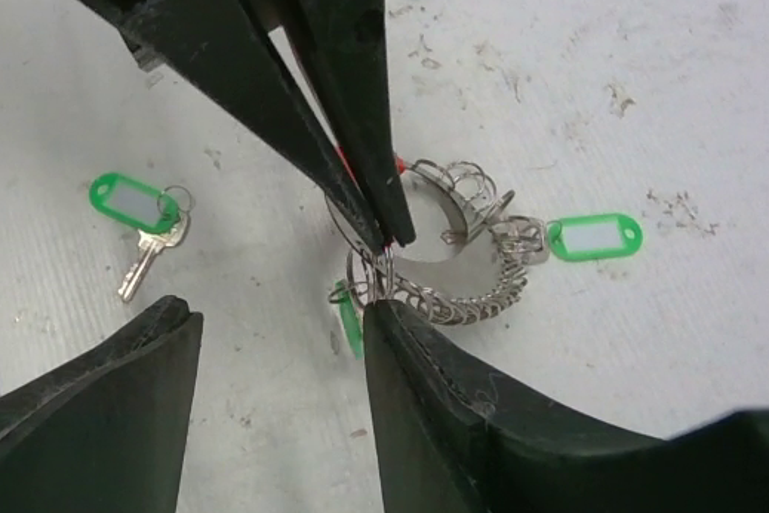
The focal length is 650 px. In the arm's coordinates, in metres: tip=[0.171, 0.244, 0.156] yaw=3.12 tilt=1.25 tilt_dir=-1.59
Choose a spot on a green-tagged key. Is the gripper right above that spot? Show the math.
Green-tagged key: pixel (137, 205)
Where the gripper would land: (285, 401)
Gap right in the image ≈ -0.076 m
Gap up in the image ≈ 0.096 m
Image right, in the arm's axes = (cos(yaw), sin(yaw)) = (cos(3.12), sin(3.12)) = (-1.000, 0.022)
Image up, in the arm's axes = (-sin(yaw), cos(yaw)) = (-0.022, -1.000)
Move = gap right * image right + gap up * image up = -0.076 * (-1.000, 0.022) + 0.096 * (-0.022, -1.000) = (0.074, -0.098) m
Goal = tip + move = (0.171, 0.244) + (0.074, -0.098) = (0.245, 0.146) m
Distance to move = sqrt(0.074^2 + (-0.098)^2) = 0.123 m
Lined up (within 0.02 m)? 0.123 >= 0.02, so no
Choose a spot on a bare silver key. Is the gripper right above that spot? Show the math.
Bare silver key: pixel (154, 243)
Where the gripper would land: (285, 401)
Gap right in the image ≈ -0.066 m
Gap up in the image ≈ 0.077 m
Image right, in the arm's axes = (cos(yaw), sin(yaw)) = (cos(3.12), sin(3.12)) = (-1.000, 0.022)
Image up, in the arm's axes = (-sin(yaw), cos(yaw)) = (-0.022, -1.000)
Move = gap right * image right + gap up * image up = -0.066 * (-1.000, 0.022) + 0.077 * (-0.022, -1.000) = (0.064, -0.078) m
Goal = tip + move = (0.171, 0.244) + (0.064, -0.078) = (0.235, 0.166) m
Distance to move = sqrt(0.064^2 + (-0.078)^2) = 0.101 m
Lined up (within 0.02 m)? 0.101 >= 0.02, so no
